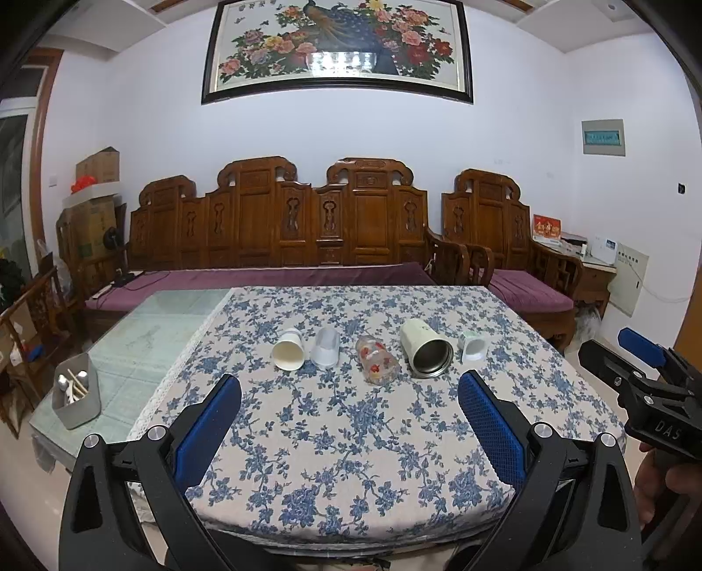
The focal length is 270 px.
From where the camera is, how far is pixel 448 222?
1598mm

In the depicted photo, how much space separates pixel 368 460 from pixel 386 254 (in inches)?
53.81

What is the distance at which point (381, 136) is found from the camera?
1446mm

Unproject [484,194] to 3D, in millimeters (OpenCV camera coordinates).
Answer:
(888, -688, 1543)

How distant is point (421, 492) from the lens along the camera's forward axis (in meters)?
0.29

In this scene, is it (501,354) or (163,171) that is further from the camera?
(163,171)

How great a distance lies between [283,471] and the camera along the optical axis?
1.069ft

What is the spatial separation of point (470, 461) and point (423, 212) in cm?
148.9

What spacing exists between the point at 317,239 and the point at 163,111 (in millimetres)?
1569

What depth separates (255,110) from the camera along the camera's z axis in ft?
4.38

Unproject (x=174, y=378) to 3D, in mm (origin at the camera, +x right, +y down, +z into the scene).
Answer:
(-385, 176, 482)

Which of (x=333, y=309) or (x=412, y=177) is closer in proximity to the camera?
(x=333, y=309)

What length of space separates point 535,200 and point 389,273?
130.6cm

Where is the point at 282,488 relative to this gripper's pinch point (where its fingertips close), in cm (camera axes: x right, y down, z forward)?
(-9.4, 22.9, 16.9)

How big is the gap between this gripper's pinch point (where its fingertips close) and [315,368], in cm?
44.8

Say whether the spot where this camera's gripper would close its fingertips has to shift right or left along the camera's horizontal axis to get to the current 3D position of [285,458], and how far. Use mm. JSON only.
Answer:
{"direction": "left", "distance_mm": 98}

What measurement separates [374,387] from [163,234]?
1.79 m

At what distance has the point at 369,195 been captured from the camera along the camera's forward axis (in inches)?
60.75

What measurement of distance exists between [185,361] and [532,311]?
4.567ft

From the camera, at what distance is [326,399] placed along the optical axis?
18.64 inches

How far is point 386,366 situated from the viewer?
0.52 metres

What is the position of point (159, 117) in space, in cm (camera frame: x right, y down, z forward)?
(-138.8, -131.4, 125.8)

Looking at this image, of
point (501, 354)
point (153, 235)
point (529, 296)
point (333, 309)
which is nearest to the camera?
point (501, 354)

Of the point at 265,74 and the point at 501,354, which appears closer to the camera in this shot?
the point at 501,354

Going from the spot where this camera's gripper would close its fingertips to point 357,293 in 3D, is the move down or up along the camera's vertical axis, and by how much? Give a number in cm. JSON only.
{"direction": "up", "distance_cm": 5.1}

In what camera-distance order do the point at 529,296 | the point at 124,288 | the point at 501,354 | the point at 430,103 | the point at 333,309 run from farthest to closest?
the point at 430,103, the point at 124,288, the point at 529,296, the point at 333,309, the point at 501,354

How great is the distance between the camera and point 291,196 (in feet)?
5.01
